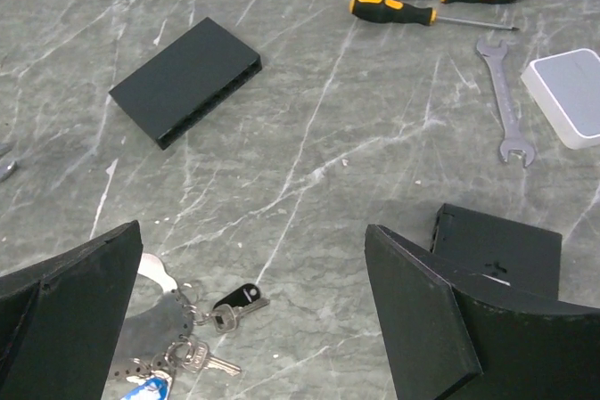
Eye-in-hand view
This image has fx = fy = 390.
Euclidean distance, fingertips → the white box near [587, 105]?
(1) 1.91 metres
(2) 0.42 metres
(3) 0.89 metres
2
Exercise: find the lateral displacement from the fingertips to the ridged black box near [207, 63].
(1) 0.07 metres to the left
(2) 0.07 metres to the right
1
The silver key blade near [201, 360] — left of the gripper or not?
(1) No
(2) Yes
2
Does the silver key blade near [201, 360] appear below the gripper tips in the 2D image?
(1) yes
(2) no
1
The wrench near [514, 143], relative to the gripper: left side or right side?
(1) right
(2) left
1
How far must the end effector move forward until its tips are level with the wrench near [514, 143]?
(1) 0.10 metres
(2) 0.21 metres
2
